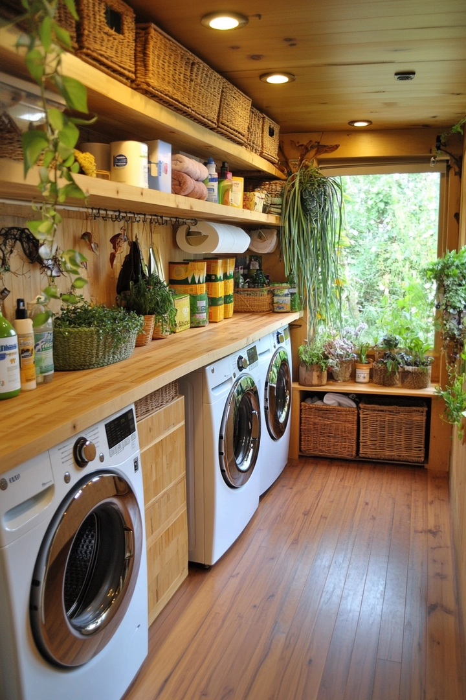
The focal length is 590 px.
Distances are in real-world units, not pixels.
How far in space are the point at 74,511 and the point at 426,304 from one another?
10.2 ft

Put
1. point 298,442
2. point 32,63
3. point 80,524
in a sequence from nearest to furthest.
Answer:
1. point 32,63
2. point 80,524
3. point 298,442

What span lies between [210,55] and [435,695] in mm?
2436

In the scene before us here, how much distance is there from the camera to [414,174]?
3871 mm

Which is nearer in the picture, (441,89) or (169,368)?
(169,368)

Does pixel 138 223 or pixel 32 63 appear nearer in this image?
pixel 32 63

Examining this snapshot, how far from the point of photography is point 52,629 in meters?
1.36

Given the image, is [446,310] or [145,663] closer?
[145,663]

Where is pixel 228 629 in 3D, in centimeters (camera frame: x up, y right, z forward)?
(-102, -2, 214)

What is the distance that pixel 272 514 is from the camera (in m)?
3.09

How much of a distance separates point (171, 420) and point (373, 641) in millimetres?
1065

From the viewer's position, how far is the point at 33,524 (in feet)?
4.31

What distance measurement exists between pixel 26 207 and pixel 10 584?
1.19 m

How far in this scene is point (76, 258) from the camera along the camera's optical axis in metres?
0.75

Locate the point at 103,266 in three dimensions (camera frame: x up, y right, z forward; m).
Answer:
(0.37, -0.57, 2.57)

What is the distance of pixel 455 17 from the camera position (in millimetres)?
1979

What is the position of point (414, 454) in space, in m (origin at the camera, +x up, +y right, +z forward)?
(-0.66, 1.16, 3.73)

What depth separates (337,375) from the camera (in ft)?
12.9

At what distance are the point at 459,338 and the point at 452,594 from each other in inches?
47.9

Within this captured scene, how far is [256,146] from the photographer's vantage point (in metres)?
3.22

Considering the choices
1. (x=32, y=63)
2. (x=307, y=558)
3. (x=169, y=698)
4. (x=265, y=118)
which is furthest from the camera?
(x=265, y=118)

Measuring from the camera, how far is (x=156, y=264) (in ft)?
9.62

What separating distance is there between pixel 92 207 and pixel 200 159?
1.12m
